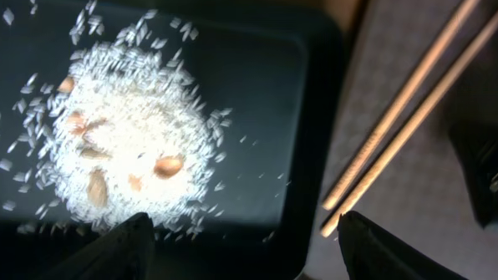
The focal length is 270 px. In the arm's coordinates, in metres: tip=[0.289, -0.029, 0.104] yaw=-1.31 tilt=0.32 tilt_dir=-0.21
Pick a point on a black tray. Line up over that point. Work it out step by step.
Black tray: at (263, 58)
Where the gripper would land: (220, 149)
Offset right in the picture: about 0.030 m
Offset up in the picture: about 0.067 m
Picture right, in the arm's axes = (cos(yaw), sin(yaw)) = (cos(-1.31), sin(-1.31)) = (0.258, -0.966)
Picture up, in the arm's axes = (-sin(yaw), cos(yaw)) = (0.966, 0.258)
Move = offset right * picture right + offset up * picture up = 0.030 * (0.258, -0.966) + 0.067 * (0.966, 0.258) = (0.072, -0.012) m
Target = tip + move = (0.289, -0.029) + (0.072, -0.012) = (0.361, -0.041) m
Distance to move = sqrt(0.072^2 + (-0.012)^2) = 0.073 m
Already lined up (within 0.02 m)? 0.073 >= 0.02, so no
